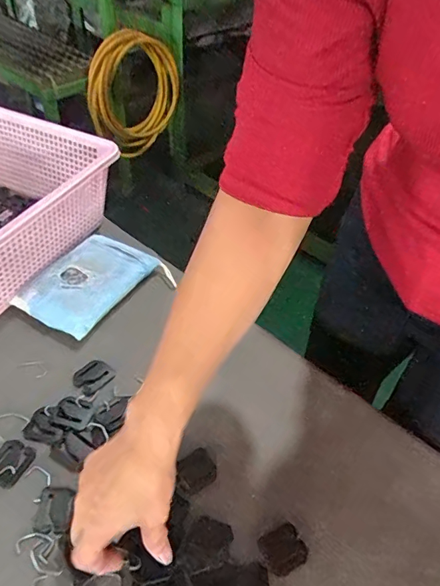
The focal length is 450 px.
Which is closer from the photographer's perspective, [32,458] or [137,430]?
[137,430]

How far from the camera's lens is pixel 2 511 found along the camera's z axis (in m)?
0.406

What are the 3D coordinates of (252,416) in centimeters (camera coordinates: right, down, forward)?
(3.5, 13.3, 48.2)

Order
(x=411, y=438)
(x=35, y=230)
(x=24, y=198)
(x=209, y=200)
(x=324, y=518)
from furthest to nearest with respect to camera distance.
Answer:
(x=209, y=200) > (x=24, y=198) > (x=35, y=230) > (x=411, y=438) > (x=324, y=518)

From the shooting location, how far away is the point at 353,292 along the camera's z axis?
0.586 metres

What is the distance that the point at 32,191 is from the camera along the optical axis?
0.728 metres

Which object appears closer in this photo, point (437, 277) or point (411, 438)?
point (437, 277)

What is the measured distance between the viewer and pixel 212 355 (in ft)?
1.153

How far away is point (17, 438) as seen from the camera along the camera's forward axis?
1.472 feet

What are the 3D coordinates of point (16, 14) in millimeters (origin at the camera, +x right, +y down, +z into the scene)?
(-1019, -1399, 2258)

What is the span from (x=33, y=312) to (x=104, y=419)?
0.172 metres

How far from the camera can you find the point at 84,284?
57.0 centimetres

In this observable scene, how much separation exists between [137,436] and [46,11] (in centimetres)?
273.4

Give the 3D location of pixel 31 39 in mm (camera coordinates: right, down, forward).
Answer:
(-991, -1334, 2367)

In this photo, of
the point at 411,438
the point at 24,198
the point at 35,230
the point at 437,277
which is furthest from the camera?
the point at 24,198

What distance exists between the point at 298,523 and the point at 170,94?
1650 mm

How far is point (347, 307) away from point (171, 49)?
1.425 metres

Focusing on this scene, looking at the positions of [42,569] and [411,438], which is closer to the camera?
[42,569]

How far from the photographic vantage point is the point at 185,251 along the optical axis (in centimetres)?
207.7

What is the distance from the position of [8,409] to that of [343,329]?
406 mm

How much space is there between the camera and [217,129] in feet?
6.684

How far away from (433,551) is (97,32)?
8.398 feet

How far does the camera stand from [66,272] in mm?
582
